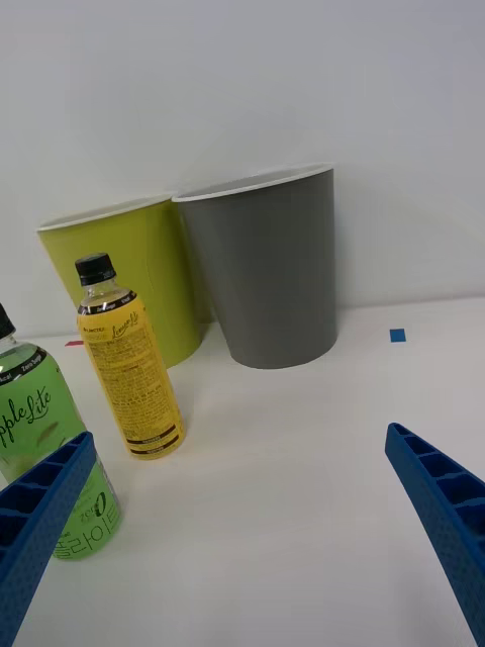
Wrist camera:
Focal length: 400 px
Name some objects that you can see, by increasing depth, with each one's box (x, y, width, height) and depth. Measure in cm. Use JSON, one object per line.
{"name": "green bottle", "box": [0, 304, 120, 255], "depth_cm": 26.5}
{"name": "yellow bottle", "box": [76, 253, 109, 207], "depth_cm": 34.4}
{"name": "gray trash bin", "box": [173, 166, 163, 203], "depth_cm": 43.6}
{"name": "lime green trash bin", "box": [37, 196, 164, 171], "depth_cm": 49.4}

